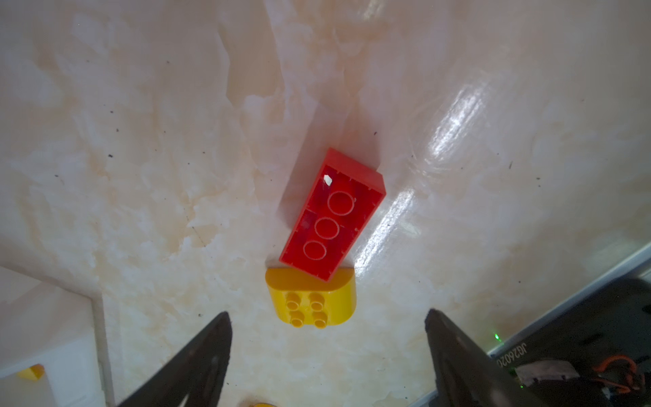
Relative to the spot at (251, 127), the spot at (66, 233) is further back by 2.1 inches.
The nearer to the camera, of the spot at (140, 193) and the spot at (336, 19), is the spot at (336, 19).
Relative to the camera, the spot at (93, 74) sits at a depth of 4.6 inches.
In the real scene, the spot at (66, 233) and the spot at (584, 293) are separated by 14.5 inches, point to point.
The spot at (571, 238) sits 5.1 inches from the camera.
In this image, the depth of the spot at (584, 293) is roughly 5.8 inches.
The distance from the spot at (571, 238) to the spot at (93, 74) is 10.7 inches.
